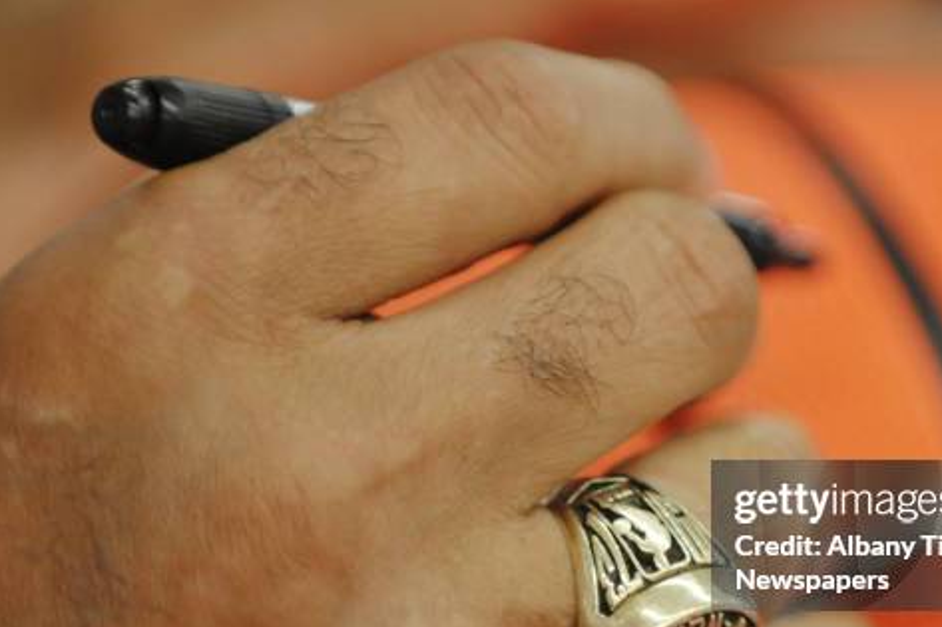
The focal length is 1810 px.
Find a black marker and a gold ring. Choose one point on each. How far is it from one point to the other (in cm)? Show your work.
Black marker: pixel (253, 114), depth ≈ 24.8 cm
Gold ring: pixel (652, 610), depth ≈ 23.3 cm
Gap in the image plane ≈ 8.6 cm
Depth gap = 24.8 - 23.3 = 1.5 cm
Total distance = √(gap in the image plane² + depth gap²) = √(8.6² + 1.5²) = 8.7 cm
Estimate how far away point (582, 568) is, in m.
0.240
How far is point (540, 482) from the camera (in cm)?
24.4
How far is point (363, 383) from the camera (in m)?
0.237
